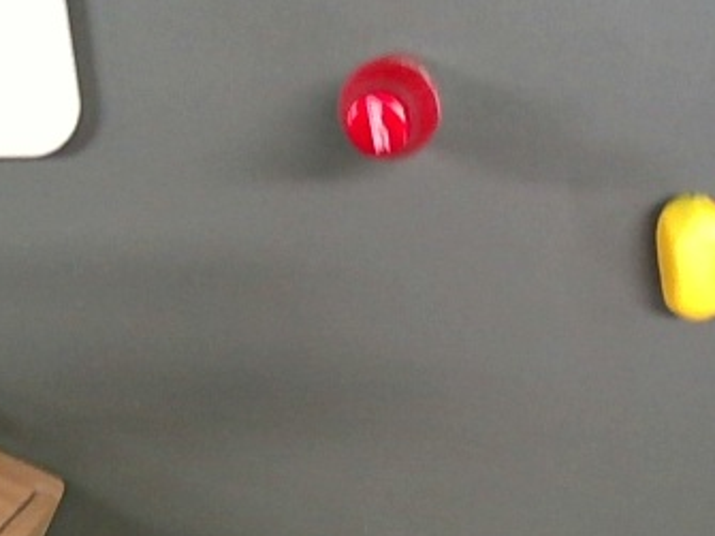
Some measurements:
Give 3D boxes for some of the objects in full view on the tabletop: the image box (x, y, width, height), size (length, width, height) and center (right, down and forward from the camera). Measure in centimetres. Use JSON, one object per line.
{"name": "red cylinder", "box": [339, 56, 101, 104], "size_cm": [4.2, 3.8, 17.9], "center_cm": [2.0, -9.0, 43.5]}

